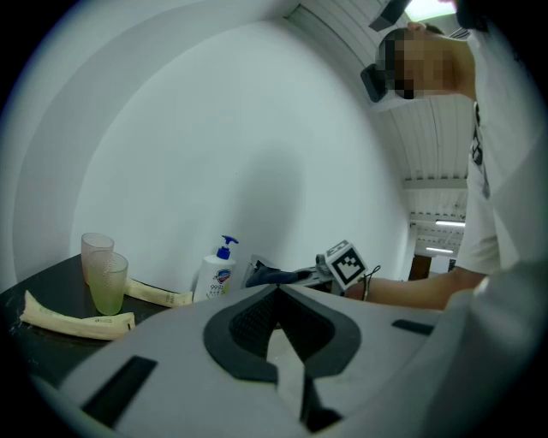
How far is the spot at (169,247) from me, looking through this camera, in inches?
Approx. 11.2 in.

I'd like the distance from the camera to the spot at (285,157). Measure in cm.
Approx. 44.2 cm.

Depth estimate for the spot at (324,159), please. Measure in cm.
Approx. 54.1 cm.

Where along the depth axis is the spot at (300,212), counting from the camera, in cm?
Approx. 48.4 cm.

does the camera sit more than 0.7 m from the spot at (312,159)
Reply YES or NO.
NO.

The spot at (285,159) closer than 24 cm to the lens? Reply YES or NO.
NO.

